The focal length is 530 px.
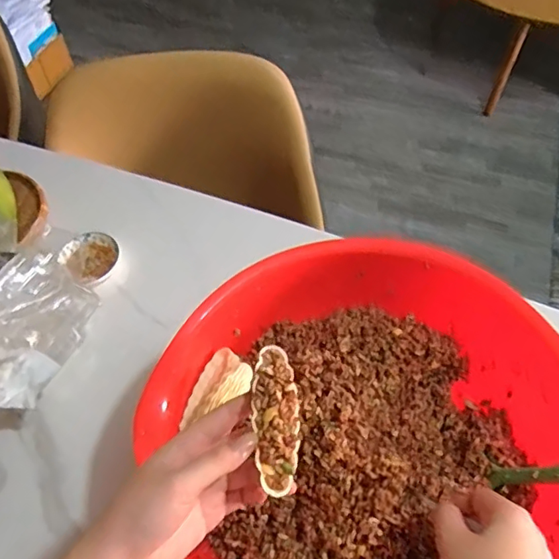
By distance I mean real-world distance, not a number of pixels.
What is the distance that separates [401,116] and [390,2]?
2.429 feet

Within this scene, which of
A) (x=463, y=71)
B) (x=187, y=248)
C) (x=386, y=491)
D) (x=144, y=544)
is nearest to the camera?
(x=144, y=544)

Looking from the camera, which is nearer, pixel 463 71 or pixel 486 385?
pixel 486 385

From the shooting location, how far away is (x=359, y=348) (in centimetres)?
54.6

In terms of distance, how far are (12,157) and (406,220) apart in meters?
1.251

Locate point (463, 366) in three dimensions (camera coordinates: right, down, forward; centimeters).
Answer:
(20.7, 9.8, 59.8)

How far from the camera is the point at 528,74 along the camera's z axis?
2.064 metres

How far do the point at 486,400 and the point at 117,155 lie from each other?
32.89 inches

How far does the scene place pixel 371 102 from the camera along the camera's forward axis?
2086 mm

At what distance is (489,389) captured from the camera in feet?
1.894

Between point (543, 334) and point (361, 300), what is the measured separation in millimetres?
194

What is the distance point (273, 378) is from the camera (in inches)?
15.27

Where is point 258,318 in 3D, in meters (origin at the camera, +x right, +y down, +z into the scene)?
(-0.023, 0.044, 0.587)

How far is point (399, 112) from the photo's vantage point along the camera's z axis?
2.044 m

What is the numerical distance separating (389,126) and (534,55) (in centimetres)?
62.0

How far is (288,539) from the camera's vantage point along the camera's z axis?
45.4 centimetres

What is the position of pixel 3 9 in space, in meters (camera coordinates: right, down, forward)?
(-0.944, -0.924, 1.816)

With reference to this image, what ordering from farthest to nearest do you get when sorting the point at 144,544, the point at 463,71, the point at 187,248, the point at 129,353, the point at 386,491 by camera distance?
the point at 463,71, the point at 187,248, the point at 129,353, the point at 386,491, the point at 144,544

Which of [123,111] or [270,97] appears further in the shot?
[123,111]

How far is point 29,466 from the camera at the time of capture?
0.643 m

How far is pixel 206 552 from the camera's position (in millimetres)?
467

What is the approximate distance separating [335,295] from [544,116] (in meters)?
1.792

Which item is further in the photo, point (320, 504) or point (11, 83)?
point (11, 83)
